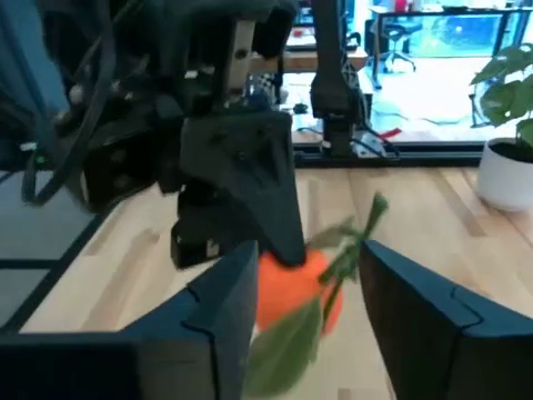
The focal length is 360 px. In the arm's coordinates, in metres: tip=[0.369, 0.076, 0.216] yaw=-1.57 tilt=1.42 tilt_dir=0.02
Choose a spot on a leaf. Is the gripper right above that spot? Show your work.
Leaf: pixel (282, 349)
Going straight down, the gripper lands: below the picture
Error right in the picture: about -0.014 m
Error up in the picture: about 0.006 m
Picture right, in the arm's axes = (cos(yaw), sin(yaw)) = (cos(-1.57), sin(-1.57)) = (0.001, -1.000)
Picture up, in the arm's axes = (-sin(yaw), cos(yaw)) = (1.000, 0.001)
Move = error right * picture right + error up * picture up = -0.014 * (0.001, -1.000) + 0.006 * (1.000, 0.001) = (0.006, 0.014) m
Target = tip + move = (0.369, 0.076) + (0.006, 0.014) = (0.375, 0.090) m
Length of the move = sqrt(0.006^2 + 0.014^2) = 0.015 m
Lined up (within 0.02 m)? 0.015 < 0.02, so yes
